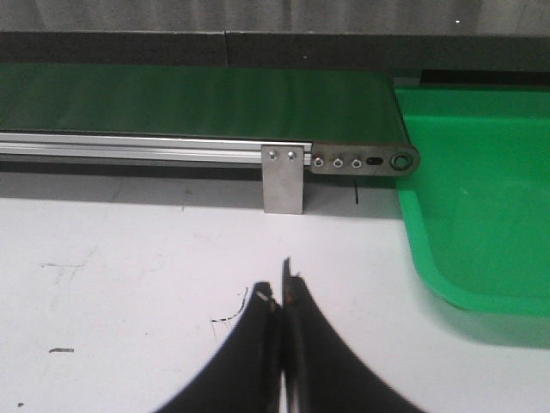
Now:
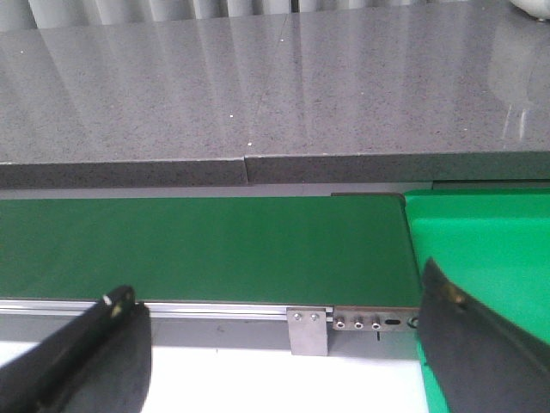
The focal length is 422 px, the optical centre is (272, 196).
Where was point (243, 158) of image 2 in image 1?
[224, 33]
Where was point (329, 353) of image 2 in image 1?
[304, 211]
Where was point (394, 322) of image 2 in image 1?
[376, 161]
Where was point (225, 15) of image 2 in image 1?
out of view
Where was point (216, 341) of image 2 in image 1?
[183, 201]
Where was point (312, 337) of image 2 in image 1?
[287, 186]
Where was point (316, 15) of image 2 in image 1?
out of view
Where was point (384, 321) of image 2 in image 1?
[365, 159]
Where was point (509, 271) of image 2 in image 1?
[495, 155]
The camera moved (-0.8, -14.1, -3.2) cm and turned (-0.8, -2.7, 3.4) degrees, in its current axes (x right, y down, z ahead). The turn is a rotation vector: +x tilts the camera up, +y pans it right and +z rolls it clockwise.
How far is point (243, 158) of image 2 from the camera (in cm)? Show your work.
Same point in image 1: (224, 33)
Lens distortion: small
Corrected for the turn = (224, 33) rotated by (0.8, 2.7, -3.4) degrees = (234, 30)
Parallax in y = 30 - 158 = -128 px
Pixels from centre = 30 - 196 = -166 px
Depth = (focal length * move down - pixels from centre * move ahead) / parallax = (422 * (-14.1) - (-166) * (-3.2)) / (-128) = (-5950.2 - 531.2) / (-128) = -6481.4 / (-128) = 50.6 cm
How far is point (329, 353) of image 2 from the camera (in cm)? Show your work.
Same point in image 1: (304, 211)
Lens distortion: small
Corrected for the turn = (304, 211) rotated by (0.8, 2.7, -3.4) degrees = (325, 203)
Parallax in y = 203 - 353 = -150 px
Pixels from centre = 203 - 196 = 7 px
Depth = (focal length * move down - pixels from centre * move ahead) / parallax = (422 * (-14.1) - 7 * (-3.2)) / (-150) = (-5950.2 - (-22.4)) / (-150) = -5927.8 / (-150) = 39.5 cm
